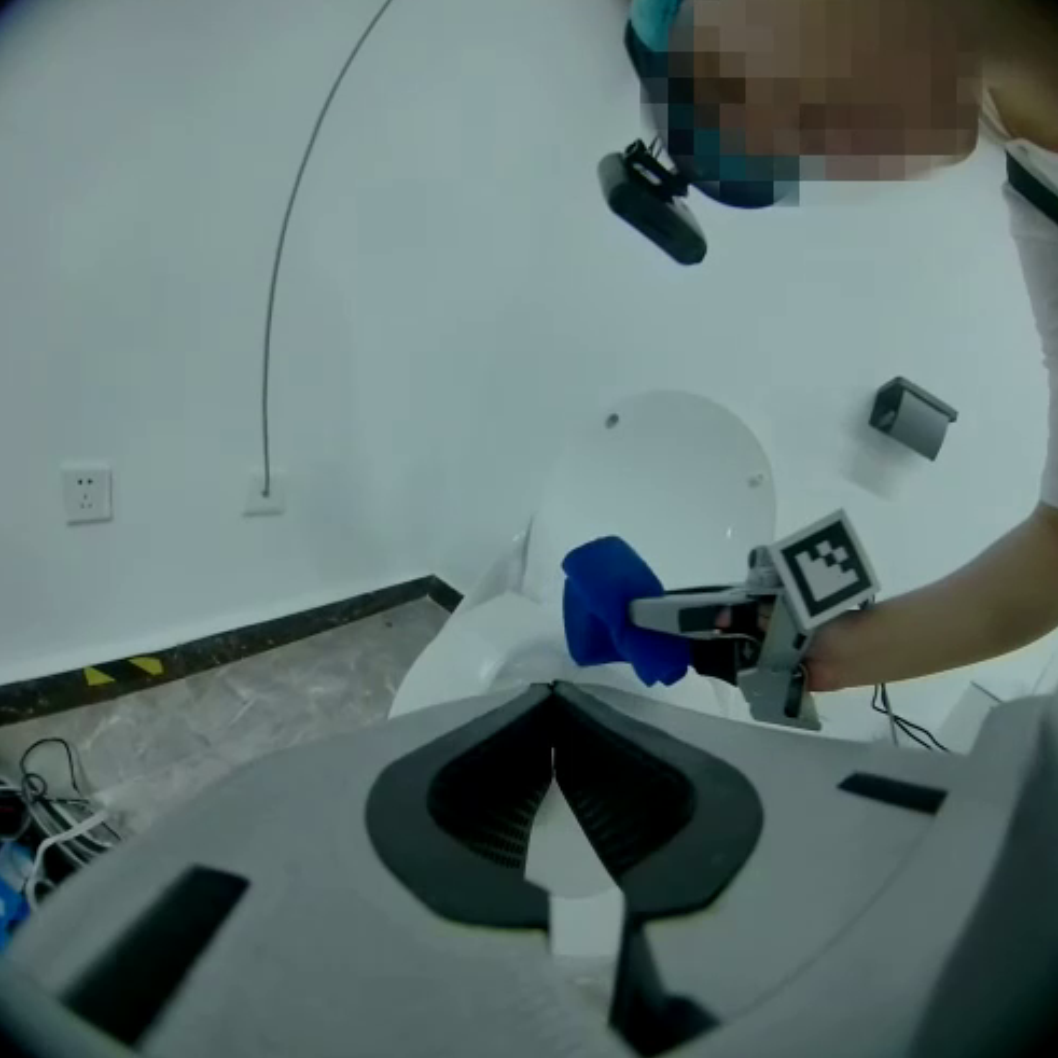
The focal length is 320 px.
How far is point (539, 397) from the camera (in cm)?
89.3
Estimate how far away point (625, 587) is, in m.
0.27
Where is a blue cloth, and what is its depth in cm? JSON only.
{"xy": [604, 572], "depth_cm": 27.8}
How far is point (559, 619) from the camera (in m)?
0.47
